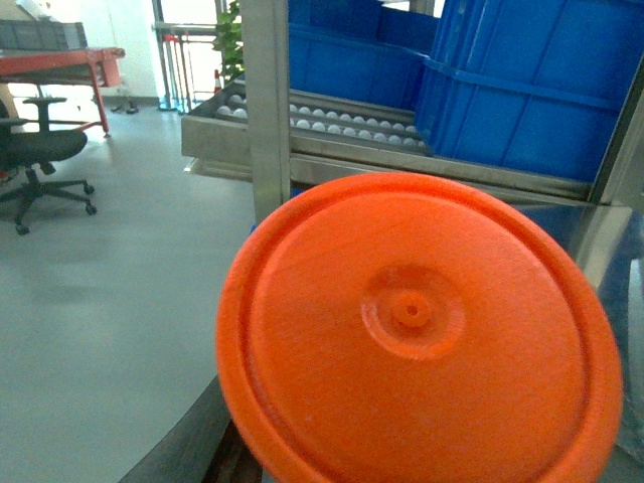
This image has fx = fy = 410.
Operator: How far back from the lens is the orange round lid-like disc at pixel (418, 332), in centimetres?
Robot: About 7.2 centimetres
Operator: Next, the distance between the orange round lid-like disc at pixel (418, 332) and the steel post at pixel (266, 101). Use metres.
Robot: About 0.635 metres
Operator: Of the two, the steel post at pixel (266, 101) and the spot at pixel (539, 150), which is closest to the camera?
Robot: The steel post at pixel (266, 101)
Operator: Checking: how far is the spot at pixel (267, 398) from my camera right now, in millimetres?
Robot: About 66 millimetres
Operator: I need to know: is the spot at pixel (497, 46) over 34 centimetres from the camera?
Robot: Yes
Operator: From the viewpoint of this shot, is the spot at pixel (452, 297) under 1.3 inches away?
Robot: No
